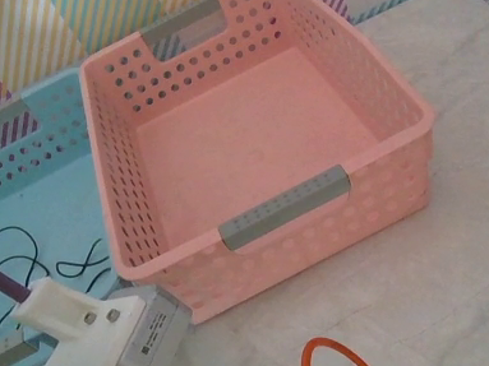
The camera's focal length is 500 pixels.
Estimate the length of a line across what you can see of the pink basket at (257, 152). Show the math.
Real size ≈ 21.0 cm
Opposite edges: (104, 211), (387, 64)
Apparent size = √((387 − 104)² + (211 − 64)²) = 319 px
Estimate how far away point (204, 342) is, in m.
0.35
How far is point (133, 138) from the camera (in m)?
0.49
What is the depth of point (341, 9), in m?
0.54
